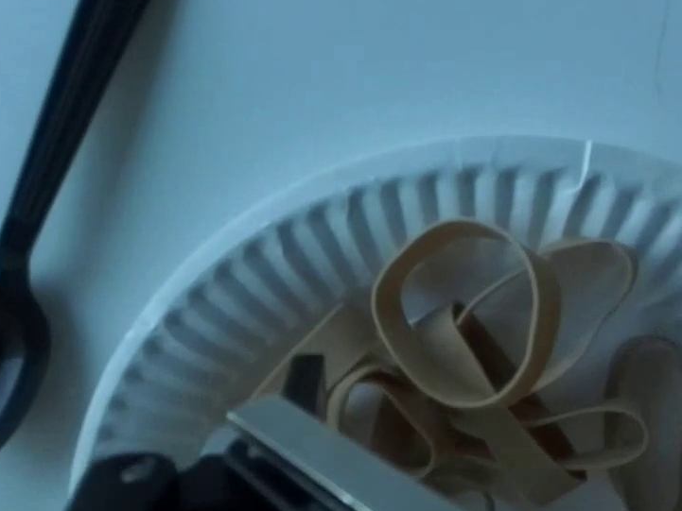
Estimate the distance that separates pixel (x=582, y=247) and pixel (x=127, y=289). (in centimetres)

11.3 cm

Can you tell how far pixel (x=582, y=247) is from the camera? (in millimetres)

156 mm

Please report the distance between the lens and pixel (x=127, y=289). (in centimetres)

18.1 cm

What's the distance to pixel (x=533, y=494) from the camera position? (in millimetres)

161 mm

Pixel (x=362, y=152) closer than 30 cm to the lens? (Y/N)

Y

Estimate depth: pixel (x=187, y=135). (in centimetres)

17.3 cm

